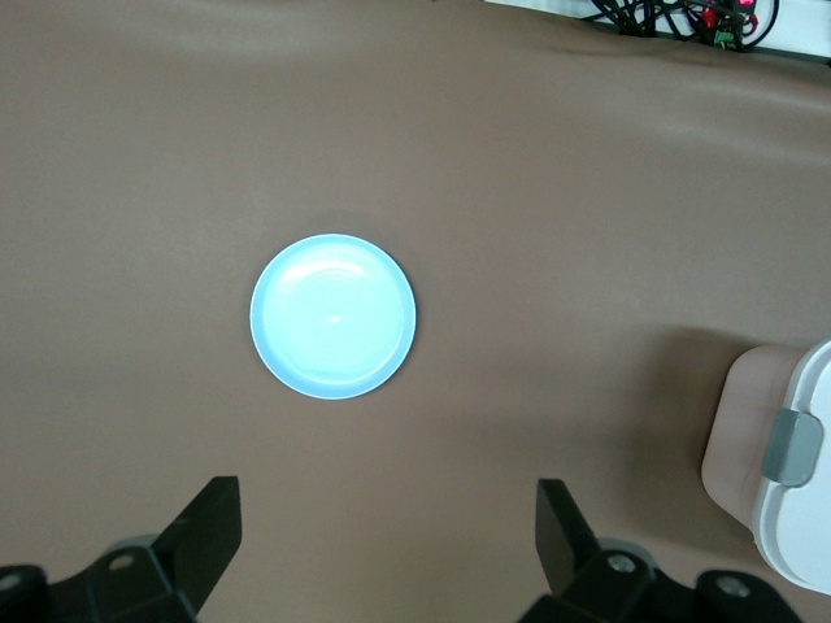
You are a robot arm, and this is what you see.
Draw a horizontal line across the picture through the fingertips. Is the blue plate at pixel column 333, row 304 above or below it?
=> above
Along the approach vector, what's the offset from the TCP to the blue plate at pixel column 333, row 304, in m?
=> 0.416
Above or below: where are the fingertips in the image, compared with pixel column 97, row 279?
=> below
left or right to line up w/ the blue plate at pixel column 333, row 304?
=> left
